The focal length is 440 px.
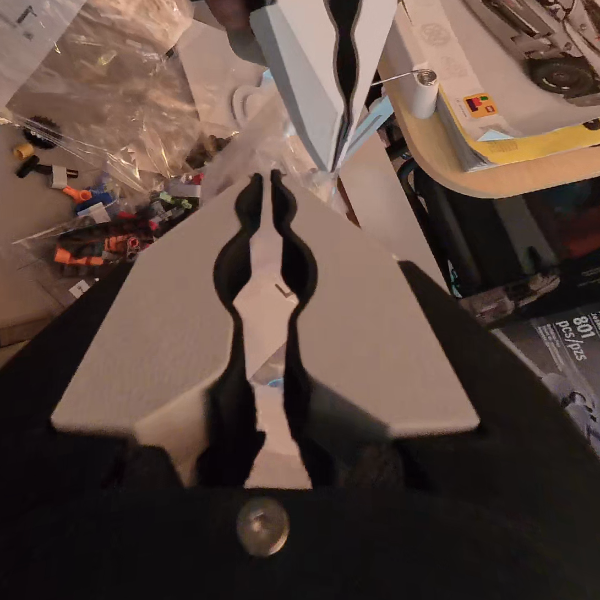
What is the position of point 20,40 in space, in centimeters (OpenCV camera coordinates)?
(-18.3, -16.9, 24.8)

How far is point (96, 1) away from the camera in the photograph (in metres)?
0.286

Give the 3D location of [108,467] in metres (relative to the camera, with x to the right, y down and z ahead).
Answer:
(-0.026, 0.021, 0.062)

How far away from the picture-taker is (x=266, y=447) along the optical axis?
0.296 metres

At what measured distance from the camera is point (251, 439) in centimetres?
28.0

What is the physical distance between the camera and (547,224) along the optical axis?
1.218 metres

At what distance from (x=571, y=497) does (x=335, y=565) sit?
0.107 ft

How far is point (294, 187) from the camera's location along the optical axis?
118mm

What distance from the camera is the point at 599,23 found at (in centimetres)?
27.4

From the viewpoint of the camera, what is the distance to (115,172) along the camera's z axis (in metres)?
0.262

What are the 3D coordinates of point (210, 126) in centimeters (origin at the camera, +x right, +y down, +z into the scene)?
(-7.7, -14.9, 34.8)

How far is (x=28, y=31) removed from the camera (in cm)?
25.3

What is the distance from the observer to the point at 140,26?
31.3 centimetres
